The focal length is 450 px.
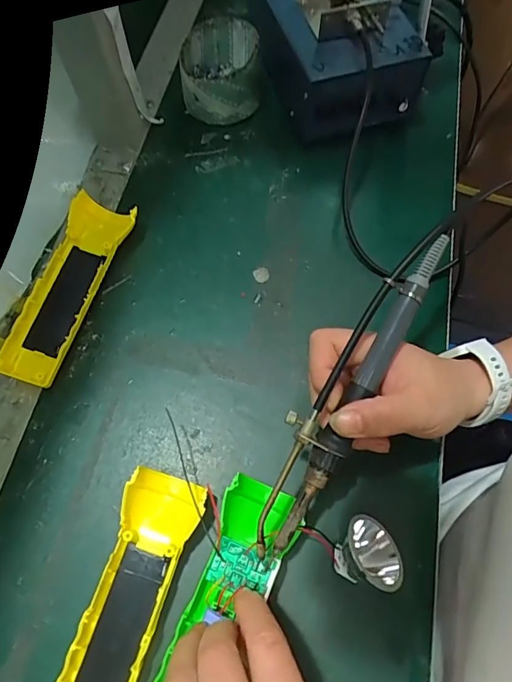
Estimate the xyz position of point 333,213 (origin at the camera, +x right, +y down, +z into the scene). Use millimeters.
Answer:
(70, -116, 406)

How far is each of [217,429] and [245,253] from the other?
15.2 centimetres

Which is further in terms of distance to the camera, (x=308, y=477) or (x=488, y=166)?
(x=488, y=166)

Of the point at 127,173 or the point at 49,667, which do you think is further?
the point at 127,173

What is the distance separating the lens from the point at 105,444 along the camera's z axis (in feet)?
1.068

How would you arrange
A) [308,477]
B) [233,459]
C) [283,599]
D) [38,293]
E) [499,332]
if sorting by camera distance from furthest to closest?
[499,332], [38,293], [233,459], [283,599], [308,477]

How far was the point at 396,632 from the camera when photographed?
0.280m

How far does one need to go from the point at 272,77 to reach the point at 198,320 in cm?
27.7

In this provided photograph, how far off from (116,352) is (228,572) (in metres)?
0.181

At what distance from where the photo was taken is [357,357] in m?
0.264

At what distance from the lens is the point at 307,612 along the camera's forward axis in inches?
11.14

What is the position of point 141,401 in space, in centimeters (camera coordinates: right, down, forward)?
(-8.6, 4.6, 33.8)

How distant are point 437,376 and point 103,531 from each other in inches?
9.50

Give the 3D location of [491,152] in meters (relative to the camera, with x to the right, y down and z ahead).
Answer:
(0.320, -0.257, 0.604)

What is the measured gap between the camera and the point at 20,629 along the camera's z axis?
0.282 m

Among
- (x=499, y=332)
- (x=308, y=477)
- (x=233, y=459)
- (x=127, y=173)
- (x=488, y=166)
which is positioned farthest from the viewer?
(x=499, y=332)

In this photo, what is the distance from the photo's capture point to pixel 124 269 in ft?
1.255

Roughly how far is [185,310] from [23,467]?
165 mm

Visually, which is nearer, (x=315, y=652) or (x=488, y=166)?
(x=315, y=652)

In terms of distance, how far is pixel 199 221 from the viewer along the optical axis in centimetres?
40.6

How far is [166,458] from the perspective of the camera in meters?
0.320

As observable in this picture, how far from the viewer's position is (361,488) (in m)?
0.311

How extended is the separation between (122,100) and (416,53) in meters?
0.256
